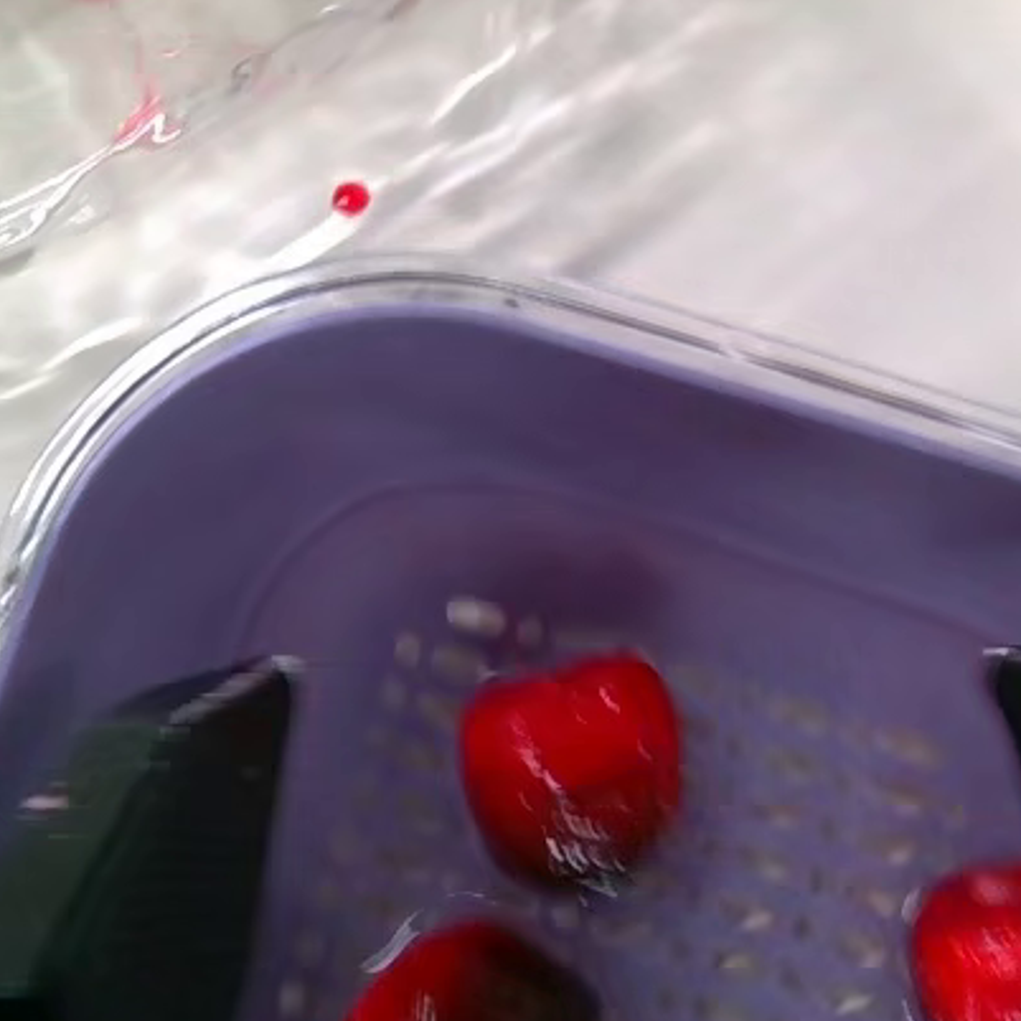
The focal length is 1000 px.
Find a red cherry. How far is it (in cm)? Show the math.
Position in the image: (570, 755)
Opposite edges: (466, 794), (680, 752)
Apparent size = √((680 - 466)² + (794 - 752)²) = 218 px
Actual size ≈ 3.1 cm
Distance from the camera = focal length · actual size / apparent size = 1000 · 3.1 / 218 = 14.2 cm
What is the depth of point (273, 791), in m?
0.094
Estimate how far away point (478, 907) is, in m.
0.149
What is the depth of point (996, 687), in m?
0.101
